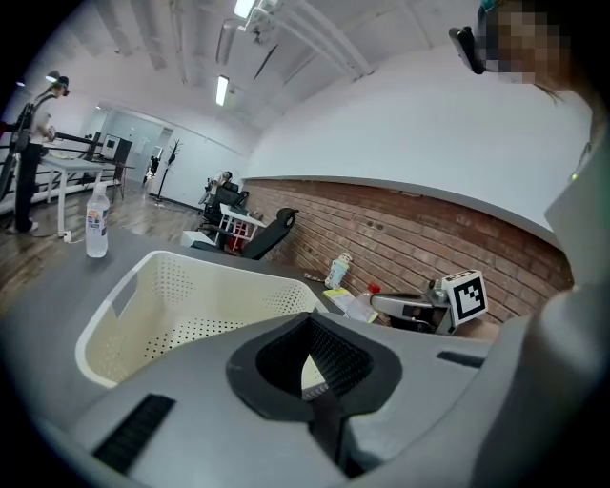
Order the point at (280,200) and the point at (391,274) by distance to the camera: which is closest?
the point at (391,274)

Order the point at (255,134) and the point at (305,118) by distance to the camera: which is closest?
the point at (305,118)

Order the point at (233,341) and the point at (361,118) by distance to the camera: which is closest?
the point at (233,341)

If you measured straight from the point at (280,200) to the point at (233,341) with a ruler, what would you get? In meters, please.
1.88 metres

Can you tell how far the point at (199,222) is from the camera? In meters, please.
3.02 metres

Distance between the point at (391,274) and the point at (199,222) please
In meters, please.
3.86 metres

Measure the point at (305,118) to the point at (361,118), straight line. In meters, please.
1.18 metres

